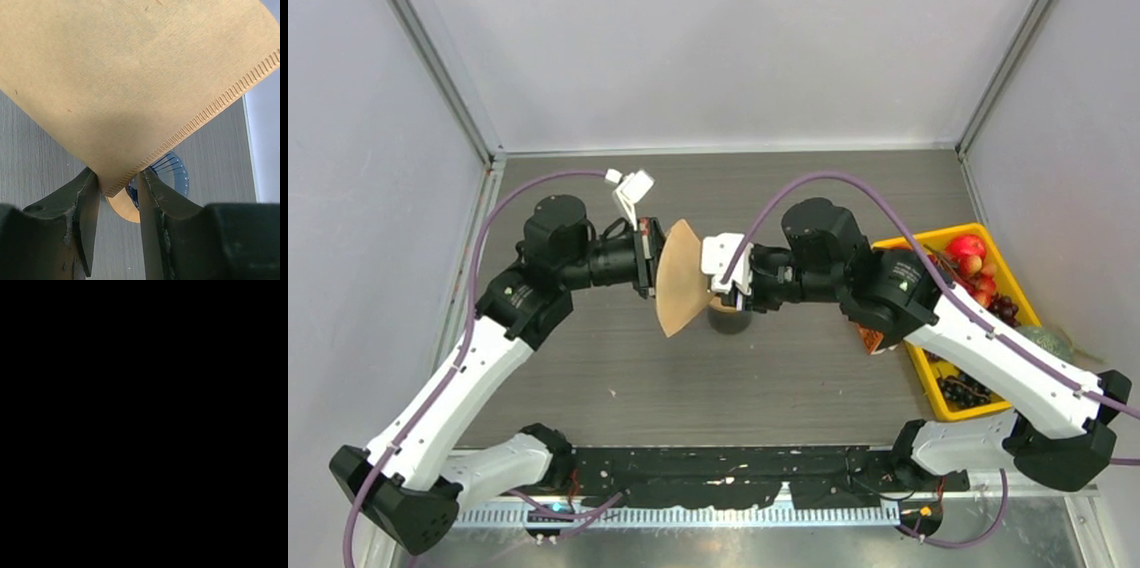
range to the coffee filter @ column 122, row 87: 3.9 inches.
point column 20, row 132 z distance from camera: 16.0 inches.
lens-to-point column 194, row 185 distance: 22.7 inches.
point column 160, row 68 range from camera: 3.8 inches.
